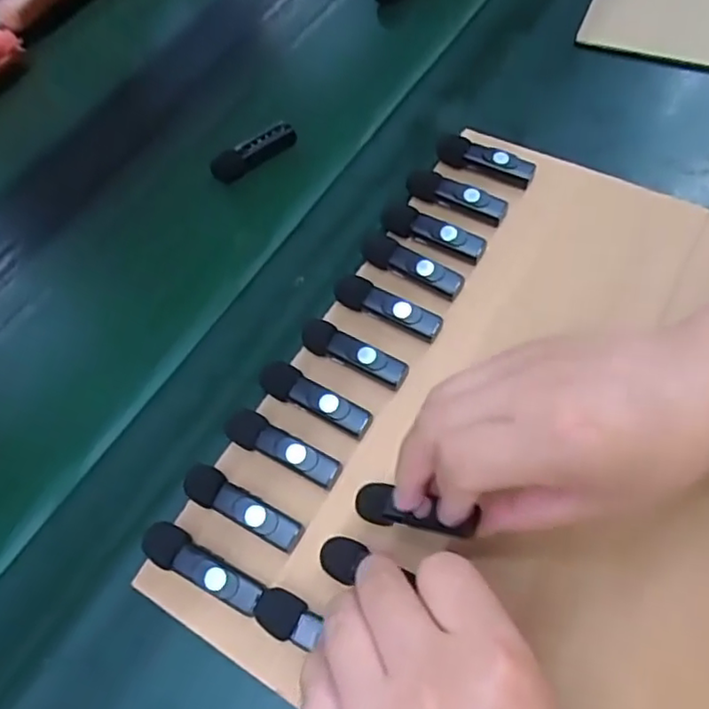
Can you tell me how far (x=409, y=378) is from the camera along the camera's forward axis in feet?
1.125

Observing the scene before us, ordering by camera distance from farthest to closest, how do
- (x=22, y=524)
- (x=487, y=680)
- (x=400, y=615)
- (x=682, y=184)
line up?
1. (x=682, y=184)
2. (x=22, y=524)
3. (x=400, y=615)
4. (x=487, y=680)

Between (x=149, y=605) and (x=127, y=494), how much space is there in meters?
0.058

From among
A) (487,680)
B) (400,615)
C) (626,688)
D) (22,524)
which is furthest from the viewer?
(22,524)

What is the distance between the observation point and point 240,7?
2.017 ft

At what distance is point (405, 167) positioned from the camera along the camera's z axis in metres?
0.411

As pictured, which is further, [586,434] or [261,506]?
[261,506]

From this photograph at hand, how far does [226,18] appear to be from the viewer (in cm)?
61.6

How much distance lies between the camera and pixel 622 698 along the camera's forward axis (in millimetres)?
270

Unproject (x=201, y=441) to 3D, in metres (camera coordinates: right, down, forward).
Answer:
(-0.083, 0.047, 0.345)

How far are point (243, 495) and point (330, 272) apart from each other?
145 millimetres

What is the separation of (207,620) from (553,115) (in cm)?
38.5

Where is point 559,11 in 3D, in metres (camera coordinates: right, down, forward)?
(0.163, -0.274, 0.502)

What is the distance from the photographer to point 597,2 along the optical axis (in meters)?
0.518

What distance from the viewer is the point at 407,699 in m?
0.191

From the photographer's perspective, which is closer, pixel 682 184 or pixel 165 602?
pixel 165 602

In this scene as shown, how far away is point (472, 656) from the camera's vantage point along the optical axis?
0.636 ft

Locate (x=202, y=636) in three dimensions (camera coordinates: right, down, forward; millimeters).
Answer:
(-71, 131, 294)

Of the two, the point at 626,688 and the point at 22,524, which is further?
the point at 22,524

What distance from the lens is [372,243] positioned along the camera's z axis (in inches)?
15.27

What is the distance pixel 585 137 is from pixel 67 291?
0.366m

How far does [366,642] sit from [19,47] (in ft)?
1.931

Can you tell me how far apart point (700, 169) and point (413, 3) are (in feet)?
0.922
